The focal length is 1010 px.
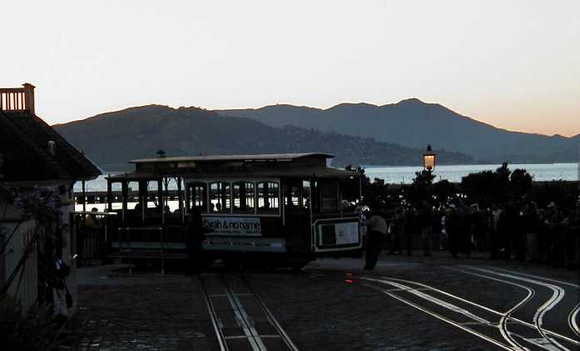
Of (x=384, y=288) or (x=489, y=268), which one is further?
(x=489, y=268)

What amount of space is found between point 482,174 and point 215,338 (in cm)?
4750

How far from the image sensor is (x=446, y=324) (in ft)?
51.3

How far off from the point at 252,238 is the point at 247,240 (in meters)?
0.17

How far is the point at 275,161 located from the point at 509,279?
22.7ft

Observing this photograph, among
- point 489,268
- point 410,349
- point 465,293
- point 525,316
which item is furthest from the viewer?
point 489,268

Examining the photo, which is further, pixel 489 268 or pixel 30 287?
pixel 489 268

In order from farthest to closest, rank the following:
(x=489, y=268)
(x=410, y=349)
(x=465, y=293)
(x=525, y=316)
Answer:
(x=489, y=268) → (x=465, y=293) → (x=525, y=316) → (x=410, y=349)

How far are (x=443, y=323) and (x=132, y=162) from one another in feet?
46.2

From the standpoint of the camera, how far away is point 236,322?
17.1 metres

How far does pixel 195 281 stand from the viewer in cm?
2416

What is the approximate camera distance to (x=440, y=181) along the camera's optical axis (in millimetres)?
52656

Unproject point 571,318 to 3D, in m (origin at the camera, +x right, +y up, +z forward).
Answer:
(4.51, -2.28, 16.19)

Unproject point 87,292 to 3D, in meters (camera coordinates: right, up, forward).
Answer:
(-4.51, -2.60, 22.56)

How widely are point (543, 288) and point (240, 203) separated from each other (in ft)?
29.0

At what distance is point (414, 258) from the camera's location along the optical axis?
99.8 feet

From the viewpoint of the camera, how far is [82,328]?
1661cm

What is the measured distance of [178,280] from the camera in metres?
24.4

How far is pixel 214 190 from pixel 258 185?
136 centimetres

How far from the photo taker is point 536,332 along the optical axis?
14734mm

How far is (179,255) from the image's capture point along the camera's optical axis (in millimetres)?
26875

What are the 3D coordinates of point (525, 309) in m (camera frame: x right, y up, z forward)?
(4.02, -2.28, 17.23)

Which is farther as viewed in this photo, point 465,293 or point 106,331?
point 465,293
